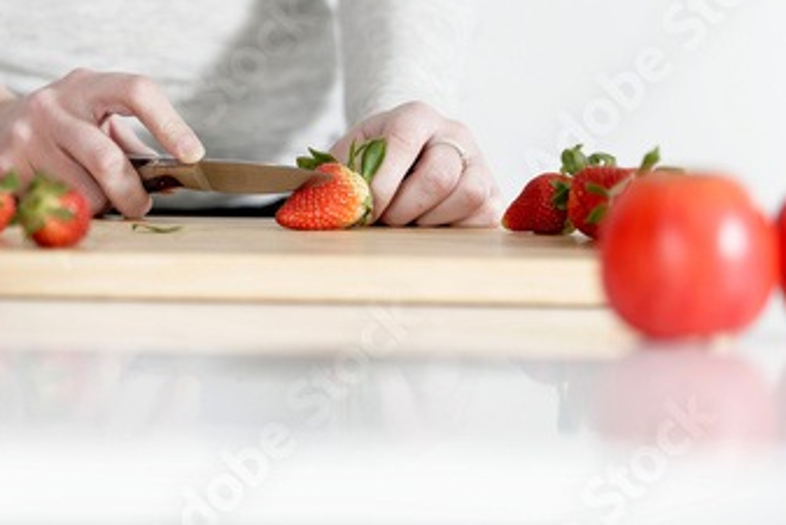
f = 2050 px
[INFO] the red strawberry at (337, 192) max extent: 7 cm
[INFO] the red strawberry at (337, 192) est. width: 5 cm
[INFO] distance camera to the red strawberry at (337, 192): 107 cm
